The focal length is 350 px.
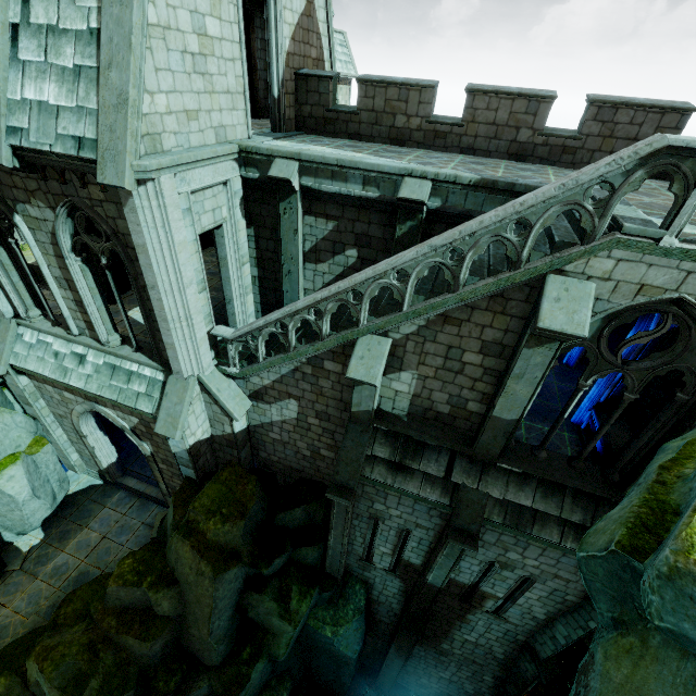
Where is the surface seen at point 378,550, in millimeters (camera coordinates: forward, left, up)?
(11500, -1024, -6702)

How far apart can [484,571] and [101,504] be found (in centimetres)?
1473

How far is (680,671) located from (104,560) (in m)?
16.0

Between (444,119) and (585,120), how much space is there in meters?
3.73

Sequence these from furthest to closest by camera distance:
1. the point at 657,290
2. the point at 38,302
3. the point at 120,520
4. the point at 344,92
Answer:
the point at 344,92 > the point at 120,520 > the point at 38,302 > the point at 657,290

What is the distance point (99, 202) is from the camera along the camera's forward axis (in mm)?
7594

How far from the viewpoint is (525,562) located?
30.2ft

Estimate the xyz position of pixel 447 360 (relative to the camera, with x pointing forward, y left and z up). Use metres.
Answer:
(7.70, -2.20, -0.28)

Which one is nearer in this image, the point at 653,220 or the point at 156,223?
the point at 653,220

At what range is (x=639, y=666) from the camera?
122 inches

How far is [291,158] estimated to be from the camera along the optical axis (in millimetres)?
8484

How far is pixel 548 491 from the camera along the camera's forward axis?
320 inches

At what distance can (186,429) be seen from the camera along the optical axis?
10062mm

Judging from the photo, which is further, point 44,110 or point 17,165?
point 17,165

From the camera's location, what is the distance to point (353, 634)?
1238 centimetres

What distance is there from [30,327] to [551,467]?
15562 mm

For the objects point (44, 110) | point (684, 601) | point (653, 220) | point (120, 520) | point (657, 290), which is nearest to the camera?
point (684, 601)

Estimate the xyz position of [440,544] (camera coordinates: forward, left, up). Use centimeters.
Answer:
(930, -248, -524)

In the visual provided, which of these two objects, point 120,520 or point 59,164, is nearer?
point 59,164

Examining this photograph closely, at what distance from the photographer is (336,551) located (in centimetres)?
1133

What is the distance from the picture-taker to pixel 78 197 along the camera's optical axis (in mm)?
7711

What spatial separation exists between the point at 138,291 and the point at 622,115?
43.1 ft

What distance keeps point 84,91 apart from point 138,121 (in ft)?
3.81
